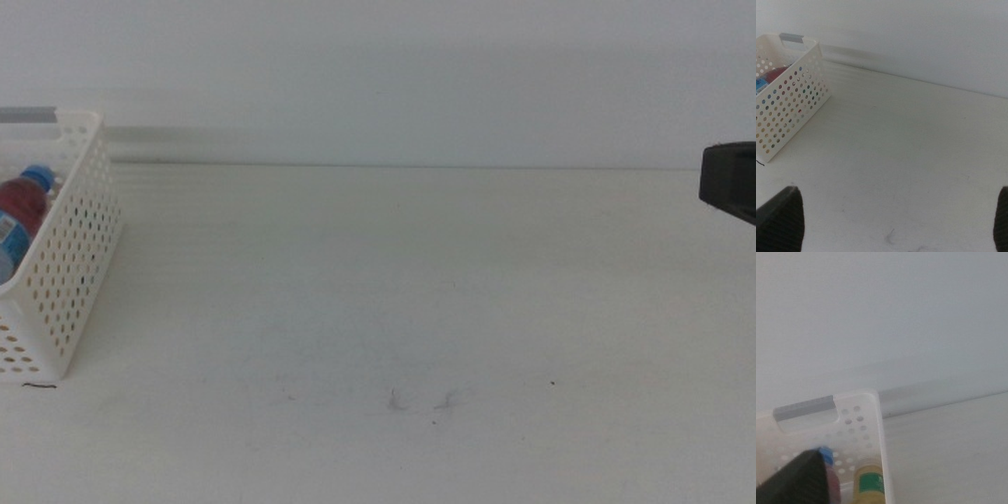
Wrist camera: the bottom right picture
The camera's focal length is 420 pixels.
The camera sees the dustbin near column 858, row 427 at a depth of 0.57 m.
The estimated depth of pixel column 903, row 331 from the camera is 0.61 m.
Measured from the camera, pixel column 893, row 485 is 0.60 m away.
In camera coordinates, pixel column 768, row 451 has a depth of 0.59 m.
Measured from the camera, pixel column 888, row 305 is 0.58 m away.
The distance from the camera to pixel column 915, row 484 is 0.59 m.
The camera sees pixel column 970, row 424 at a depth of 0.65 m.
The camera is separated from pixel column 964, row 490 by 0.56 m.
